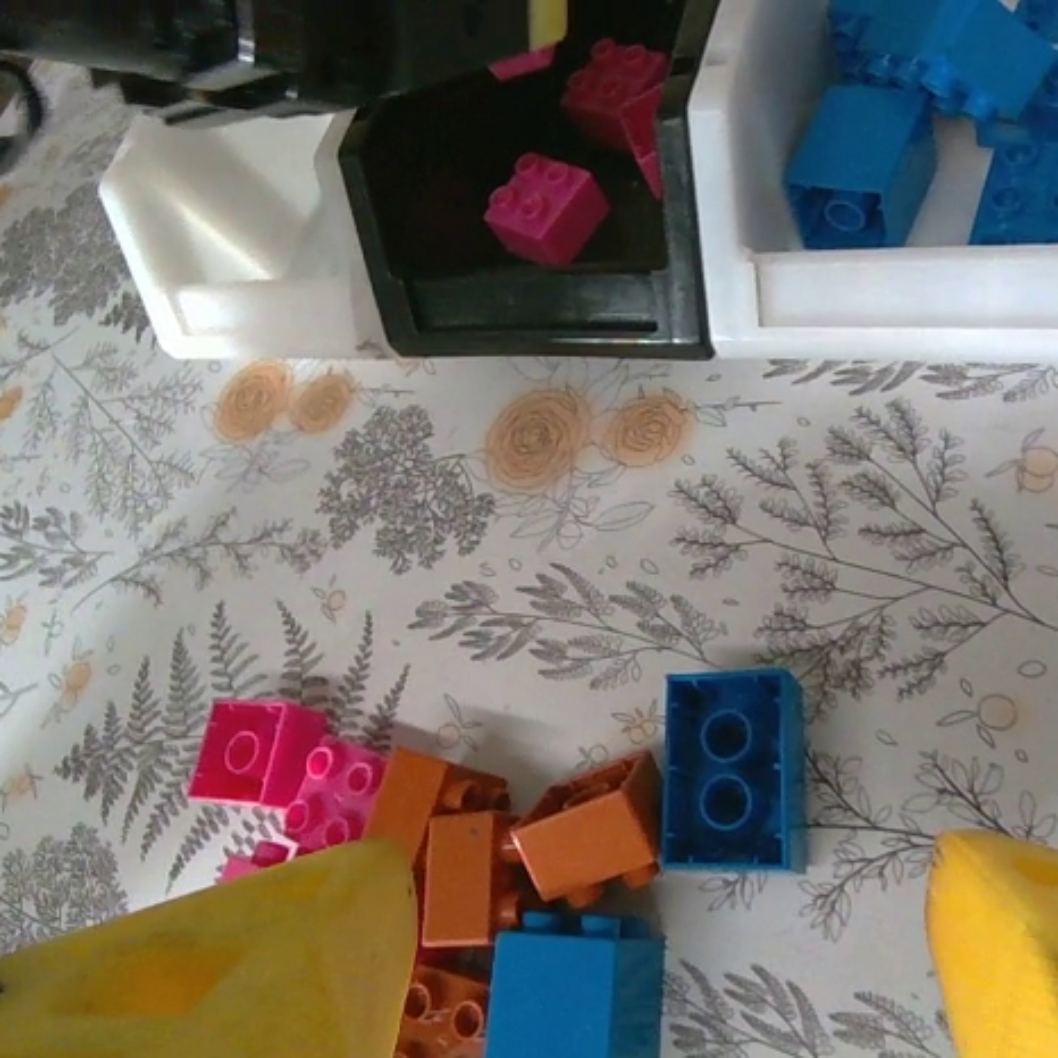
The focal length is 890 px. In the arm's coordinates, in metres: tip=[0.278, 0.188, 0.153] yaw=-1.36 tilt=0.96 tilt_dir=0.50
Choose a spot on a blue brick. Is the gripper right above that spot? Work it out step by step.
Blue brick: pixel (732, 725)
Where the gripper would land: (889, 935)
Gap right in the picture ~ -0.030 m
Gap up in the picture ~ 0.049 m
Picture right, in the arm's axes = (cos(yaw), sin(yaw)) = (cos(-1.36), sin(-1.36)) = (0.209, -0.978)
Picture up, in the arm's axes = (-sin(yaw), cos(yaw)) = (0.978, 0.209)
Move = gap right * picture right + gap up * picture up = -0.030 * (0.209, -0.978) + 0.049 * (0.978, 0.209) = (0.042, 0.040) m
Goal = tip + move = (0.278, 0.188) + (0.042, 0.040) = (0.320, 0.228) m
Length of the move = sqrt(0.042**2 + 0.040**2) = 0.058 m
Lined up (within 0.02 m)? 0.058 >= 0.02, so no
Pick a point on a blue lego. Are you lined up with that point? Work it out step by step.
Blue lego: pixel (575, 977)
Where the gripper would land: (889, 935)
Gap right in the picture ~ -0.066 m
Gap up in the picture ~ -0.008 m
Picture right, in the arm's axes = (cos(yaw), sin(yaw)) = (cos(-1.36), sin(-1.36)) = (0.209, -0.978)
Picture up, in the arm's axes = (-sin(yaw), cos(yaw)) = (0.978, 0.209)
Move = gap right * picture right + gap up * picture up = -0.066 * (0.209, -0.978) + (-0.008) * (0.978, 0.209) = (-0.022, 0.063) m
Goal = tip + move = (0.278, 0.188) + (-0.022, 0.063) = (0.256, 0.251) m
Length of the move = sqrt((-0.022)**2 + 0.063**2) = 0.067 m
Lined up (within 0.02 m)? 0.067 >= 0.02, so no
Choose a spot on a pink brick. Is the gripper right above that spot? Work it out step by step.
Pink brick: pixel (550, 210)
Where the gripper would land: (889, 935)
Gap right in the picture ~ -0.084 m
Gap up in the picture ~ 0.239 m
Picture right, in the arm's axes = (cos(yaw), sin(yaw)) = (cos(-1.36), sin(-1.36)) = (0.209, -0.978)
Picture up, in the arm's axes = (-sin(yaw), cos(yaw)) = (0.978, 0.209)
Move = gap right * picture right + gap up * picture up = -0.084 * (0.209, -0.978) + 0.239 * (0.978, 0.209) = (0.216, 0.132) m
Goal = tip + move = (0.278, 0.188) + (0.216, 0.132) = (0.494, 0.320) m
Length of the move = sqrt(0.216**2 + 0.132**2) = 0.253 m
Lined up (within 0.02 m)? 0.253 >= 0.02, so no
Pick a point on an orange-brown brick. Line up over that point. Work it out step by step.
Orange-brown brick: pixel (591, 834)
Where the gripper would land: (889, 935)
Gap right in the picture ~ -0.062 m
Gap up in the picture ~ 0.022 m
Picture right, in the arm's axes = (cos(yaw), sin(yaw)) = (cos(-1.36), sin(-1.36)) = (0.209, -0.978)
Picture up, in the arm's axes = (-sin(yaw), cos(yaw)) = (0.978, 0.209)
Move = gap right * picture right + gap up * picture up = -0.062 * (0.209, -0.978) + 0.022 * (0.978, 0.209) = (0.009, 0.065) m
Goal = tip + move = (0.278, 0.188) + (0.009, 0.065) = (0.287, 0.253) m
Length of the move = sqrt(0.009**2 + 0.065**2) = 0.066 m
Lined up before moving (within 0.02 m)? 0.066 >= 0.02, so no
